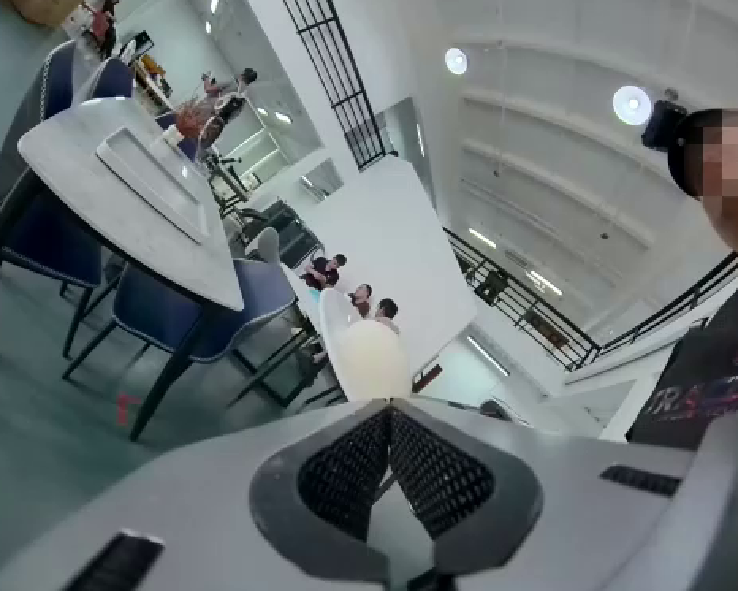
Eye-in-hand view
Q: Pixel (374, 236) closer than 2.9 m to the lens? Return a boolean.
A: False
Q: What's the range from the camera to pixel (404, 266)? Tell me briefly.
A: Along the camera's viewing axis, pixel (404, 266) is 3.34 m out.
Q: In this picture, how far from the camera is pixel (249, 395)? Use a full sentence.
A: From where the picture was taken, pixel (249, 395) is about 1.59 m away.
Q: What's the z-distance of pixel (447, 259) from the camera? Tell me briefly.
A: The camera is separated from pixel (447, 259) by 3.22 m.
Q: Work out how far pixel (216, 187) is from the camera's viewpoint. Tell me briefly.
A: The camera sees pixel (216, 187) at a depth of 2.90 m.
